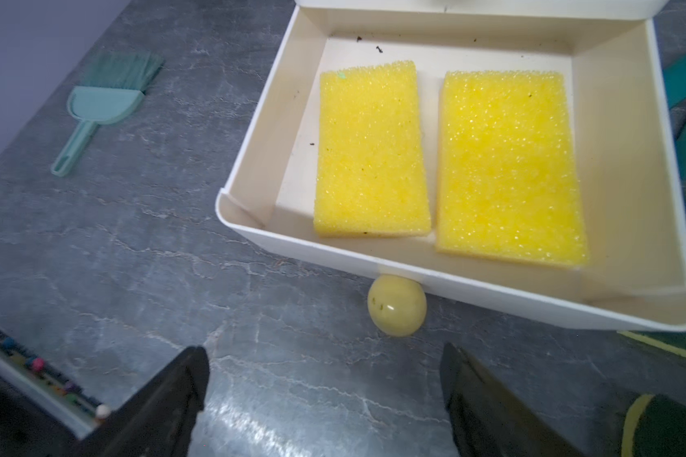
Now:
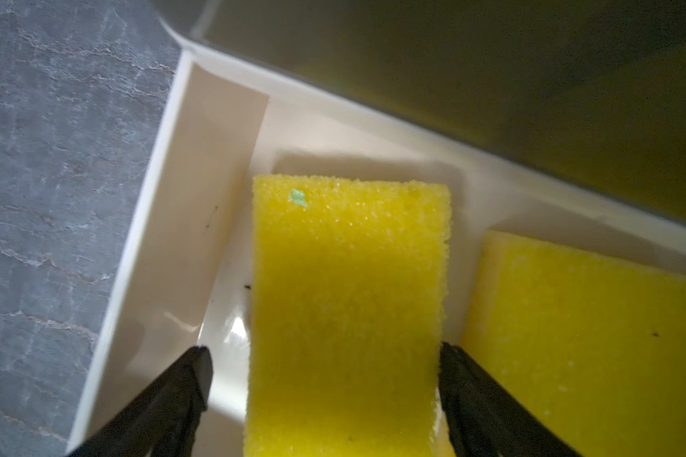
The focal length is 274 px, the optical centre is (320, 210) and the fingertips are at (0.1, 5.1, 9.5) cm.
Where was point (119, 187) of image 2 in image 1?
[221, 165]
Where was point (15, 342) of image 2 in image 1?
[141, 269]
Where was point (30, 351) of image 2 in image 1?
[150, 274]
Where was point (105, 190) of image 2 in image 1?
[213, 167]
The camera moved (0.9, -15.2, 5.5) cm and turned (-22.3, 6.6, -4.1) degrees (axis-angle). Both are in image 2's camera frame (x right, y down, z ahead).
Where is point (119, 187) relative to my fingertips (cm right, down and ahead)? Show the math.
Match in image 1: (221, 165)
Lens distortion: small
With the camera's turn undone = (221, 165) rotated by (22.3, -6.6, 4.1) degrees = (171, 24)
Shift in y = 24 - 187 = -163 px
Pixels from centre = 24 - 210 = -186 px
Depth = (focal length * move down - pixels from centre * move ahead) / shift = (274 * (-15.2) - (-186) * 5.5) / (-163) = (-4164.8 - (-1023)) / (-163) = -3141.8 / (-163) = 19.3 cm
Right of the camera = (x - centre x) * depth / focal length = (119 - 320) * 19.3 / 274 = -14.2 cm
Down from the camera = (y - centre y) * depth / focal length = (187 - 210) * 19.3 / 274 = -1.6 cm
From the fingertips = (right, down, depth) - fingertips = (-14.2, -1.6, 19.3) - (0.1, 5.1, 9.5) = (-14.3, -6.7, 9.8) cm
Between the fingers? no
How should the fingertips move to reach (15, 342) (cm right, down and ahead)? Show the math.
Match in image 1: (141, 269)
Lens distortion: small
With the camera's turn undone = (141, 269) rotated by (22.3, -6.6, 4.1) degrees = (91, 146)
Shift in y = 146 - 342 = -196 px
Pixels from centre = 146 - 210 = -64 px
Depth = (focal length * move down - pixels from centre * move ahead) / shift = (274 * (-15.2) - (-64) * 5.5) / (-196) = (-4164.8 - (-352)) / (-196) = -3812.8 / (-196) = 19.5 cm
Right of the camera: about -21.7 cm
Down from the camera: about 8.7 cm
From the fingertips = (right, down, depth) - fingertips = (-21.7, 8.7, 19.5) - (0.1, 5.1, 9.5) = (-21.8, 3.6, 10.0) cm
Between the fingers? no
